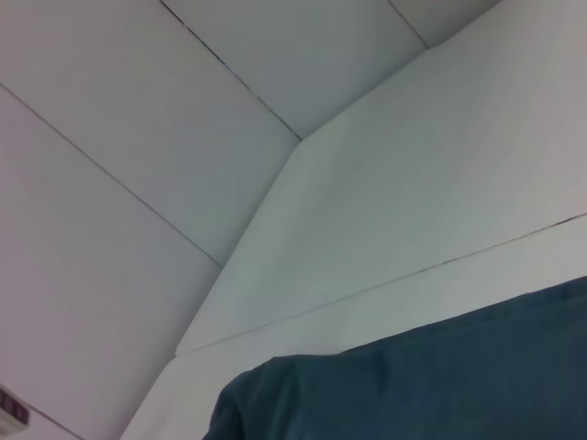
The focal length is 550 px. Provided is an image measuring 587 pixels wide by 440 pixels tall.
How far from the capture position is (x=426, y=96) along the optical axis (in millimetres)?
860

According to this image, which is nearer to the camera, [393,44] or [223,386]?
[223,386]

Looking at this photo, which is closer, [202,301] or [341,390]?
[341,390]

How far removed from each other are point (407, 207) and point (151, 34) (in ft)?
2.434

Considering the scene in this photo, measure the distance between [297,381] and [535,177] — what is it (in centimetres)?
29.8

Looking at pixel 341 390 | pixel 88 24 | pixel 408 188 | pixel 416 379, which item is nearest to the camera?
pixel 416 379

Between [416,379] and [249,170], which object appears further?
[249,170]

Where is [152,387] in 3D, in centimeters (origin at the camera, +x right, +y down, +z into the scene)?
(-23.9, 27.0, 91.7)

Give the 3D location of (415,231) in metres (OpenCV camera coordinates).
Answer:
(0.124, 0.009, 0.588)

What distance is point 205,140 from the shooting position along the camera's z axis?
1.168 meters

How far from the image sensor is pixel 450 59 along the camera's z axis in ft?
2.944

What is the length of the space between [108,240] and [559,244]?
78.0 centimetres

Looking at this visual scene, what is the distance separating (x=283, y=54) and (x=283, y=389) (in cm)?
76.6

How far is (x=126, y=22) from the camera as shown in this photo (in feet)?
3.601

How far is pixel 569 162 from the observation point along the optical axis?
1.542 ft

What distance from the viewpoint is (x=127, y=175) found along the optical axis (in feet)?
3.410

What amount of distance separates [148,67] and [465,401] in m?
0.948

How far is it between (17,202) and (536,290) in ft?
2.643

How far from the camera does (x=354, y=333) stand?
54.5 centimetres

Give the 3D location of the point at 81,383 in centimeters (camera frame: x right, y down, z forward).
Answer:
(-34.8, 25.8, 89.9)

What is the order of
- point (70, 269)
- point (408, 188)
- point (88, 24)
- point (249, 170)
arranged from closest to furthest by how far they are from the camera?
point (408, 188), point (70, 269), point (88, 24), point (249, 170)

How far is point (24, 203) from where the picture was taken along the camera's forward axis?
0.910 meters

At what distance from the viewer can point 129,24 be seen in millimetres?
1104
